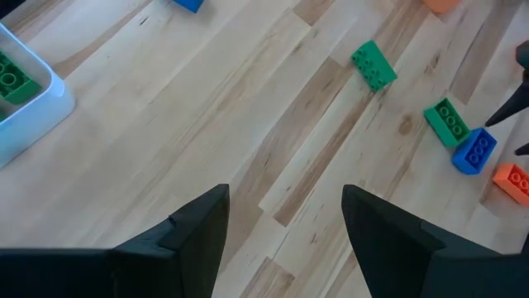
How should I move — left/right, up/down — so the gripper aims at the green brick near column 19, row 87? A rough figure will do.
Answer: 11 in to the left / 1 in up
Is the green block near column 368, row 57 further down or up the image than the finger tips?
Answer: up
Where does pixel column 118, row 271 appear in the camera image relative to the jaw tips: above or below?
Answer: below
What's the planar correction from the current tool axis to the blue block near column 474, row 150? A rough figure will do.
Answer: 11 in to the right / 3 in down
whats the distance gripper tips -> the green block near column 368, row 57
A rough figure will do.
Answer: 13 in
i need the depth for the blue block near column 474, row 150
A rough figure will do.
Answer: 15 in
